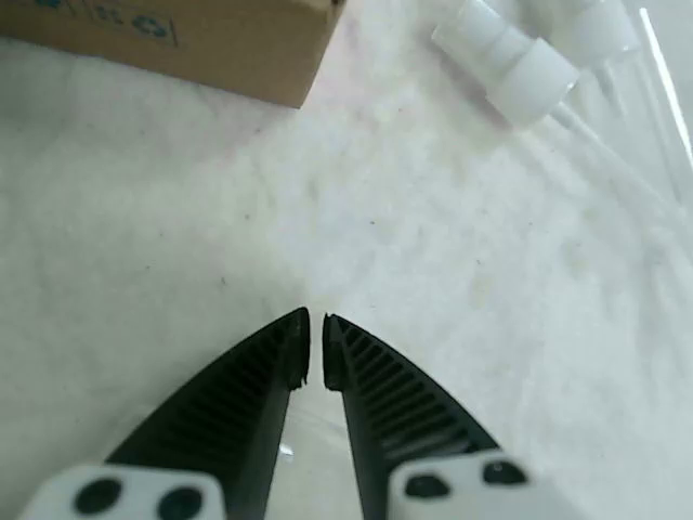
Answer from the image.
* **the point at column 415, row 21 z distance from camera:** 172 mm.
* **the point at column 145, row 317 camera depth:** 148 mm.
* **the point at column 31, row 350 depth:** 141 mm.
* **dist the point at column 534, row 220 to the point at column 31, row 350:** 166 mm.
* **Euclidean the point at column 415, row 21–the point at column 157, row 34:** 88 mm.
